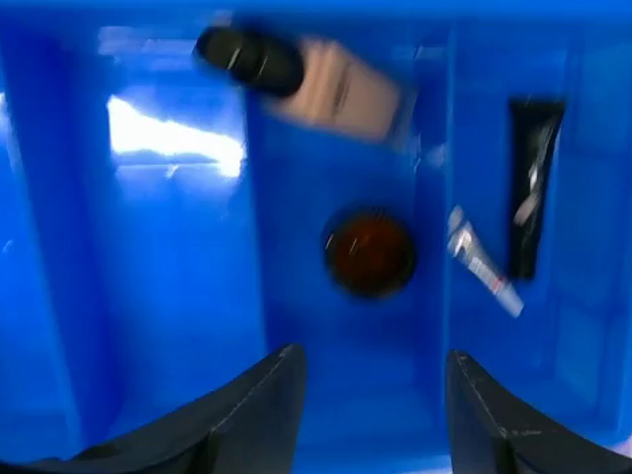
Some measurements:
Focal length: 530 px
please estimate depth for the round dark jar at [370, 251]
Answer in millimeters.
Roughly 248 millimeters from the viewpoint.

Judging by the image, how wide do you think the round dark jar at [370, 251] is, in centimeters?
It's about 4.4 centimeters across.

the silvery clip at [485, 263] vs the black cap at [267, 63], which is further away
I'd go with the silvery clip.

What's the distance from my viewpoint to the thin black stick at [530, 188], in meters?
Estimated at 0.276 meters.

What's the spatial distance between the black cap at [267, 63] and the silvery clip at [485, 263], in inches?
Around 6.3 inches.

